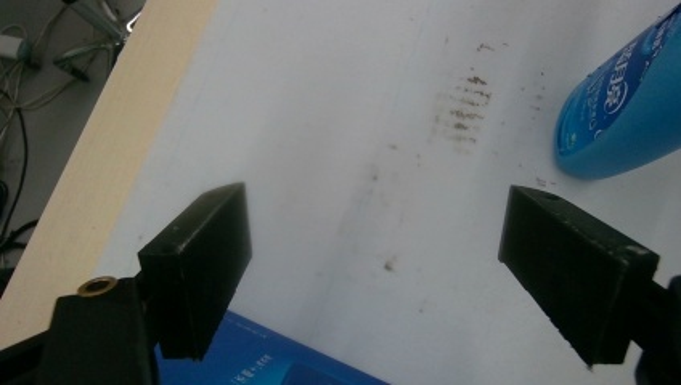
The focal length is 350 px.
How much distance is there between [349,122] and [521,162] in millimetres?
150

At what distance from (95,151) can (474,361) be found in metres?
0.406

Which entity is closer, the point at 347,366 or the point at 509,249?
the point at 509,249

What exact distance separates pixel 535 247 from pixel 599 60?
30.4 centimetres

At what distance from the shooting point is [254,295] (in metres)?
0.294

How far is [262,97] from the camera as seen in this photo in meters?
0.326

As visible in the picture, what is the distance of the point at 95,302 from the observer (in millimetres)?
61

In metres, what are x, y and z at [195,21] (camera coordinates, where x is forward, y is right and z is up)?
(0.368, -0.155, 0.182)

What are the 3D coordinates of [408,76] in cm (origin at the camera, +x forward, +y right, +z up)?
(31.5, 6.1, 10.6)

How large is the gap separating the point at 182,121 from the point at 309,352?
0.238m

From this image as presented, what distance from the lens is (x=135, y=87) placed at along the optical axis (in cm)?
36.4

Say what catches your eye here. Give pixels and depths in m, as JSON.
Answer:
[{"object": "bottle", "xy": [620, 113], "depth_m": 0.214}]

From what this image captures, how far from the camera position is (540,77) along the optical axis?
0.302 meters

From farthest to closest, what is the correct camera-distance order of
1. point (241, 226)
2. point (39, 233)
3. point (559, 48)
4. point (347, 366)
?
1. point (39, 233)
2. point (559, 48)
3. point (347, 366)
4. point (241, 226)

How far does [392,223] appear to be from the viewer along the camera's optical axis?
0.293 metres

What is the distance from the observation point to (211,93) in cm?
33.2

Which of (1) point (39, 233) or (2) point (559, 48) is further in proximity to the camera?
(1) point (39, 233)

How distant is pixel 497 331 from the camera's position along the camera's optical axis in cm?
27.2
